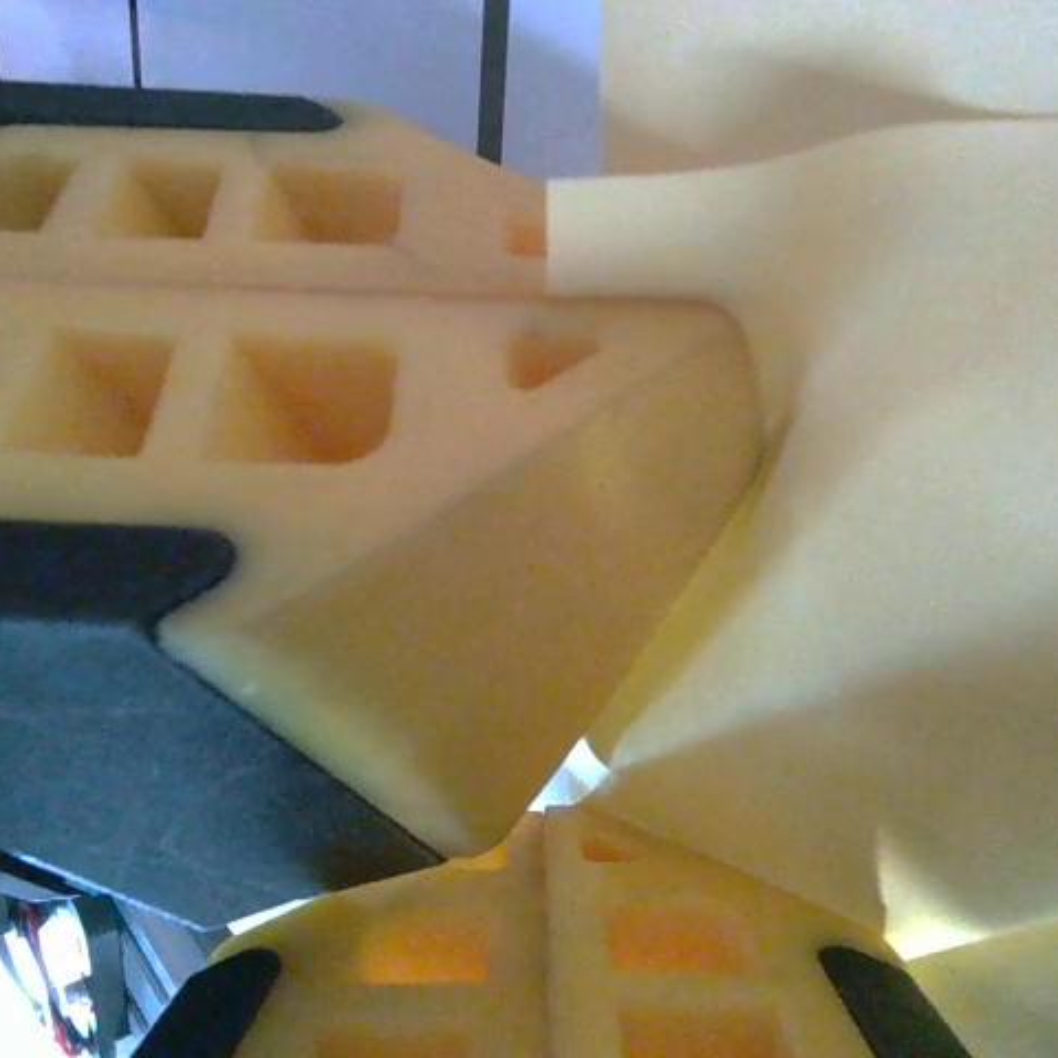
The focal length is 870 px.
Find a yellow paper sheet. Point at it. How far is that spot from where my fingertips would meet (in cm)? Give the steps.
Where the fingertips would meet: at (543, 859), depth ~ 9.3 cm
Yellow paper sheet: at (929, 699), depth ~ 6.3 cm
Ahead = object depth - fingertip depth = 6.3 - 9.3 = -3.0 cm
Right of the fingertips ~ 2.7 cm
Down from the fingertips ~ -2.3 cm
Straight-line distance = sqrt(ahead**2 + right**2 + down**2) = sqrt((-3.0)**2 + 2.7**2 + (-2.3)**2) = 4.6 cm
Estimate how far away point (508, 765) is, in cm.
6.0
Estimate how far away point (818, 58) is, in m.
0.061
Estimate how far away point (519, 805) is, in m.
0.064
